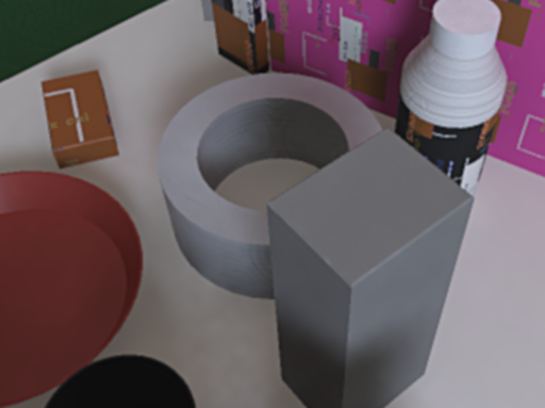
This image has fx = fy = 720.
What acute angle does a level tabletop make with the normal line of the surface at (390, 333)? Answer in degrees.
~0 degrees

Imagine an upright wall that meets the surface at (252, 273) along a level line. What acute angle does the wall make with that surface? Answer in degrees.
~0 degrees

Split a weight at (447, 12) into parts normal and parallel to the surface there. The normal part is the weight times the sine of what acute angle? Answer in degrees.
~90 degrees

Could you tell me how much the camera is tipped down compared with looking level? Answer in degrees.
~52 degrees

